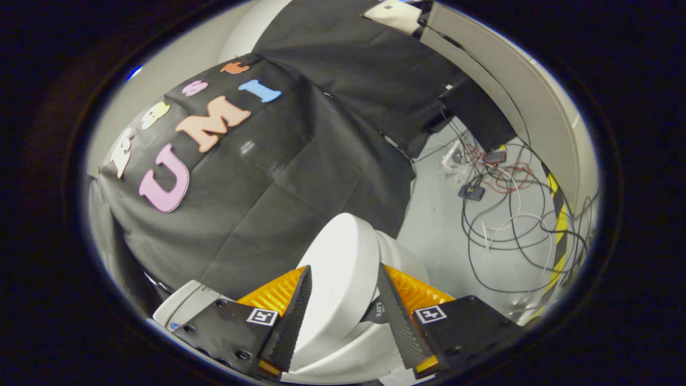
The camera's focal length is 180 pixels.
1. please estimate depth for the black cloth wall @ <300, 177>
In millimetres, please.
791 mm
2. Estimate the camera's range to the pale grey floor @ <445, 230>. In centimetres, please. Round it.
62 cm
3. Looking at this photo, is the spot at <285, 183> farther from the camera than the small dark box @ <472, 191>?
Yes
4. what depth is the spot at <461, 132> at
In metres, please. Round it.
0.77 m
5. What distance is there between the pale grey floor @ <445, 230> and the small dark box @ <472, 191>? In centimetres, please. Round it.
21 cm
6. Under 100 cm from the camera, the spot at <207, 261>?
Yes
